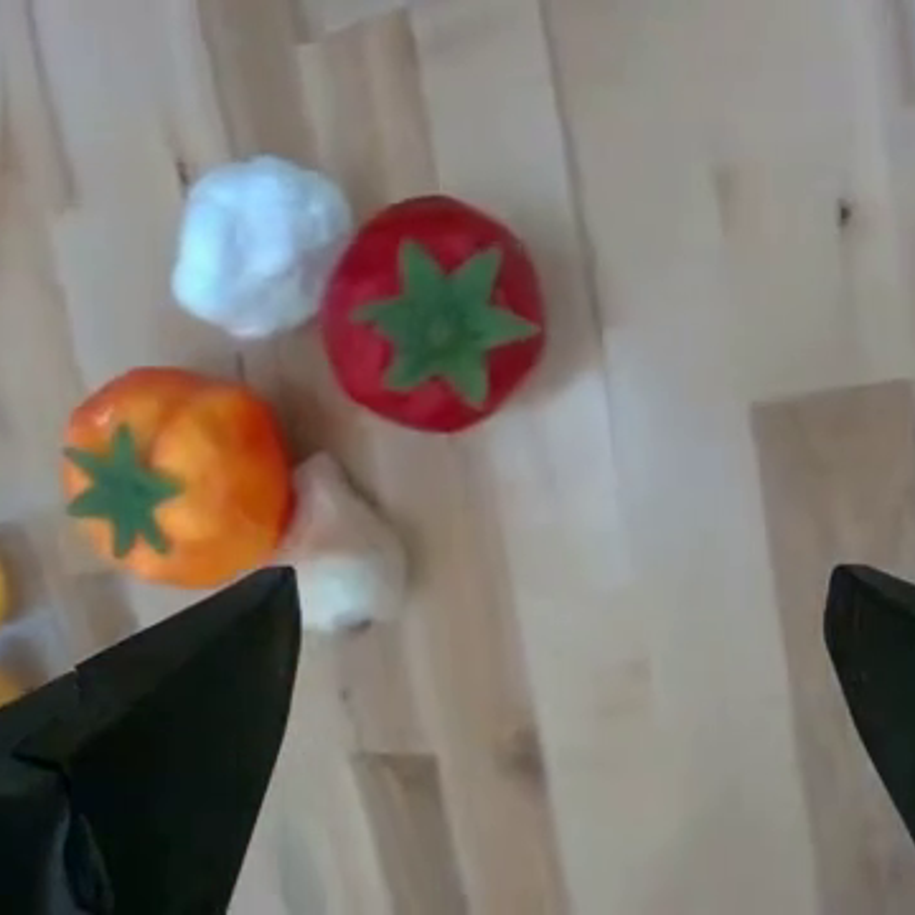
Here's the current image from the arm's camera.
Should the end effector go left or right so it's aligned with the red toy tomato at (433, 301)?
Left
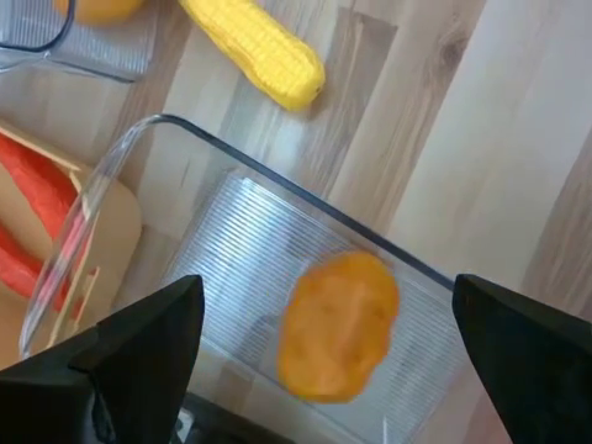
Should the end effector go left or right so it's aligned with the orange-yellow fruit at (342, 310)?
Right
